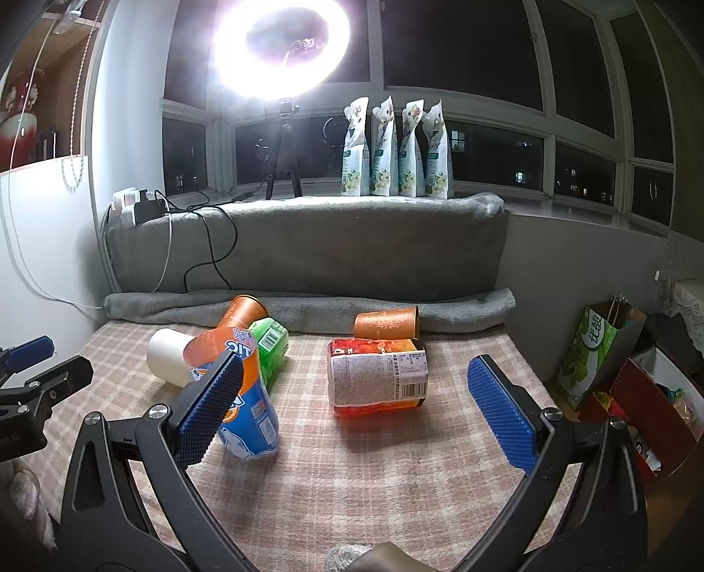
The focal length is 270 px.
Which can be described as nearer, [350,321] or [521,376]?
[521,376]

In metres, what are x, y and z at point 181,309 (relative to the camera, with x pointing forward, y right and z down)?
(0.436, -0.325, 0.058)

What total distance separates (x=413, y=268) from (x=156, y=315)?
19.57 inches

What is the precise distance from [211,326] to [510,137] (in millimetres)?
1396

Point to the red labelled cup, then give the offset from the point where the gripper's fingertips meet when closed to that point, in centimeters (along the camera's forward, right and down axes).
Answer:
[379,379], offset (11.2, 2.3, 5.8)

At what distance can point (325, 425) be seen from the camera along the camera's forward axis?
0.262 metres

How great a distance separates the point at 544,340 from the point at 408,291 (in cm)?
36.7

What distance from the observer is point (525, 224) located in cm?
40.2

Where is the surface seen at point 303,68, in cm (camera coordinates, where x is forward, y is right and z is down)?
(40.5, -9.8, -40.9)

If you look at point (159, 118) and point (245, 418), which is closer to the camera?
point (245, 418)

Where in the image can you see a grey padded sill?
[308,247]

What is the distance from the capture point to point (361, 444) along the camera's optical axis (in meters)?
0.237

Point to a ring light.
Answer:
(282, 49)

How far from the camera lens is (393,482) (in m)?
0.191

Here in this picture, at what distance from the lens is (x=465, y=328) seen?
0.392m

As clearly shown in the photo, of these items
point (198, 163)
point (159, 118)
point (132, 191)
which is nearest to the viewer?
point (132, 191)

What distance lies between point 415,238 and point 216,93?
1.164m

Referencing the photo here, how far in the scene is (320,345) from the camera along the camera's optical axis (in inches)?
15.67

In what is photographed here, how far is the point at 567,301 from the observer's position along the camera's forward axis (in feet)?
1.500

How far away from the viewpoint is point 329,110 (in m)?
1.006
